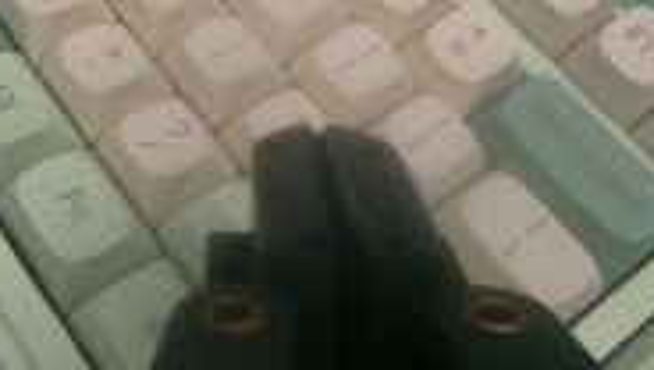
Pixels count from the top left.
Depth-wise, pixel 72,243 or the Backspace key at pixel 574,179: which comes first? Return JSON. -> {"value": "pixel 72,243"}
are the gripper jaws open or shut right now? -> They're shut or very nearly so, with just a thin gap between them.
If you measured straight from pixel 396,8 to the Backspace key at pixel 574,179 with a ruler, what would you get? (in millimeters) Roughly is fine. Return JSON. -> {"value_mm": 44}
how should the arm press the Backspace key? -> Lightly, straight down near its center
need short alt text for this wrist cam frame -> A black gripper reaches over a keyboard with cream and green keycaps.
